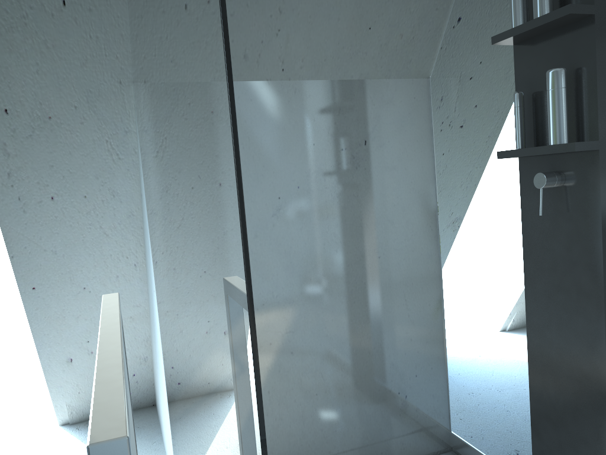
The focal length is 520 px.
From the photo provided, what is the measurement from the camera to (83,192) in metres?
1.70

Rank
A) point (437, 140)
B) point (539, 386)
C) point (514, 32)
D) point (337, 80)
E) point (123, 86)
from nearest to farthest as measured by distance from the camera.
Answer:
point (514, 32), point (539, 386), point (123, 86), point (337, 80), point (437, 140)

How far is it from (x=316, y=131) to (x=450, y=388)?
1.06 meters

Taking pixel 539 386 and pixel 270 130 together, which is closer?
pixel 539 386

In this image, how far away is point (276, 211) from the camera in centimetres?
169

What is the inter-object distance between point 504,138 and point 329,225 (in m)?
0.61

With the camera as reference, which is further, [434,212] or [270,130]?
[434,212]

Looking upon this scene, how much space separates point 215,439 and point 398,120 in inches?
54.8

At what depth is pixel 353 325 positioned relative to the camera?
181 centimetres

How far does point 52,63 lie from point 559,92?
129 centimetres

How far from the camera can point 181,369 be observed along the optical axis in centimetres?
102

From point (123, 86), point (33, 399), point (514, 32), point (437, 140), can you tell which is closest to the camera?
point (514, 32)

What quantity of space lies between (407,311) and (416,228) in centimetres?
30

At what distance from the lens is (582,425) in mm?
1306

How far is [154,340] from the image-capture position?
79.5 inches

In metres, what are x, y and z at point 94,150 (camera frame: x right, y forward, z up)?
(-0.64, 1.62, 0.24)

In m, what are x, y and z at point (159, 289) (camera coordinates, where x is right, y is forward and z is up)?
(-0.38, 1.40, -0.16)

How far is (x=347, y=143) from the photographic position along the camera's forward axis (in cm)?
177

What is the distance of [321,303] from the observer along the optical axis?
1765 mm

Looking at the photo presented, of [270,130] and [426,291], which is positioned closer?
[270,130]

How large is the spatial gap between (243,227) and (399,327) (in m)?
1.56

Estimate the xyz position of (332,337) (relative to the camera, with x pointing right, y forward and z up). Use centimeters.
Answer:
(10, 179, -38)

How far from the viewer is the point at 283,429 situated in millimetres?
1744
